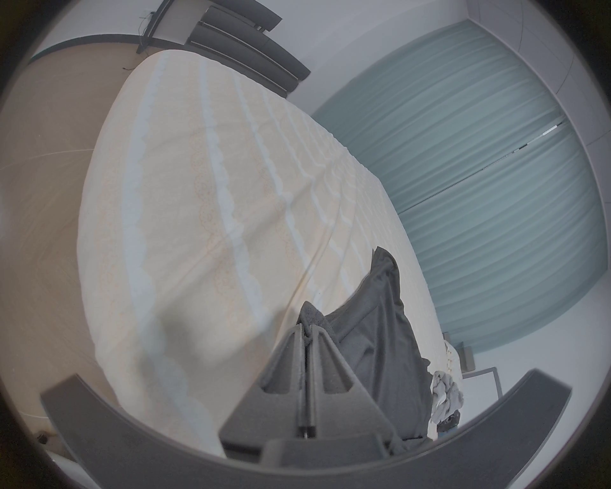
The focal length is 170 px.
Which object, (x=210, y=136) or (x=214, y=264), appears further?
(x=210, y=136)

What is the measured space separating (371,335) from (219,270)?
0.693 feet

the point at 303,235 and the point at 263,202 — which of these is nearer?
the point at 263,202

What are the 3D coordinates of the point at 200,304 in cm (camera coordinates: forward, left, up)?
(9.0, 6.7, -3.8)

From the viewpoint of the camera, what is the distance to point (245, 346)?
0.10 metres

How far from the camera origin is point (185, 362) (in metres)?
0.07

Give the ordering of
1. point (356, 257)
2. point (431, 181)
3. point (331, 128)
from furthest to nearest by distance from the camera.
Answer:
point (331, 128)
point (431, 181)
point (356, 257)

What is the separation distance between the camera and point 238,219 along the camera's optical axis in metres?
0.14

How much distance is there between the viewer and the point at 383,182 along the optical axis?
4.842ft

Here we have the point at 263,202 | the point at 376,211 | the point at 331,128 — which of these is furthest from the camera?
the point at 331,128

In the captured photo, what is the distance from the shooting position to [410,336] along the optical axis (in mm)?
313

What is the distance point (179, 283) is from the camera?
86 millimetres

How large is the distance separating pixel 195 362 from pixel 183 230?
3.41 inches

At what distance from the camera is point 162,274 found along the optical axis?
0.08 meters

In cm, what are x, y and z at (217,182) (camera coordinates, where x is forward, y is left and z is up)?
(13.3, 7.9, 5.6)

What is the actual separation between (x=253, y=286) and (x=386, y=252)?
30.9 cm

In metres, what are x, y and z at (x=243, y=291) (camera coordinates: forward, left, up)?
(0.115, 0.045, -0.035)

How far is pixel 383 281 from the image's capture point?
29.1 cm

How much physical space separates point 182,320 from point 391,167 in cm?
179.2

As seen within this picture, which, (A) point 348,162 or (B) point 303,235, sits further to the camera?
(A) point 348,162

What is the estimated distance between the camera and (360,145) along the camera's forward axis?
60.91 inches

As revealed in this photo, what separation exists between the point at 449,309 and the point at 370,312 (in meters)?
1.70

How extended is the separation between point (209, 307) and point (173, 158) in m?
0.12
